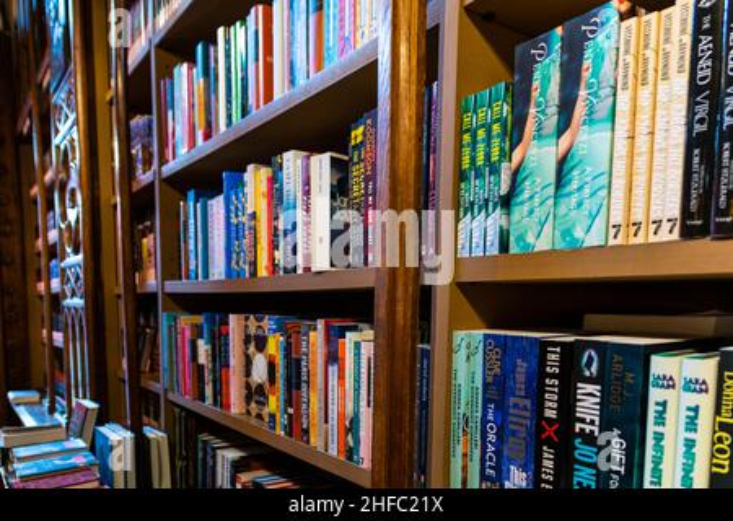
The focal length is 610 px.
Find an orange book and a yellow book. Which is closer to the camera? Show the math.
Orange book: at (342, 398), depth: about 82.8 cm
Yellow book: at (644, 129), depth: about 54.8 cm
Depths: 54.8 < 82.8
Closer to the camera: yellow book
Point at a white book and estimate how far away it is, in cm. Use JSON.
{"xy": [663, 122], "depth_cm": 53.6}
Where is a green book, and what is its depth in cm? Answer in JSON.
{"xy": [466, 176], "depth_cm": 68.0}
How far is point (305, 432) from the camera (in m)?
0.903
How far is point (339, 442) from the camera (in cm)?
83.0
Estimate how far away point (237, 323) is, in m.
1.102
